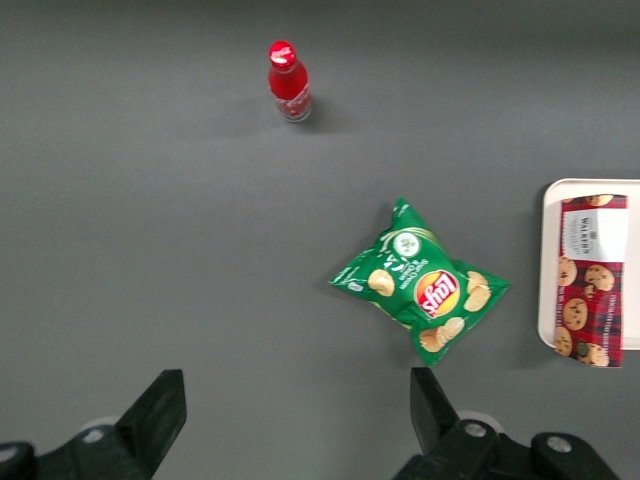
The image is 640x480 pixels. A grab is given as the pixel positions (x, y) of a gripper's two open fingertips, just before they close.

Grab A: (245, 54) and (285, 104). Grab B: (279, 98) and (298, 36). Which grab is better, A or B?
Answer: B

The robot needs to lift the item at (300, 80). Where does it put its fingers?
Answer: [[257, 61], [310, 76]]

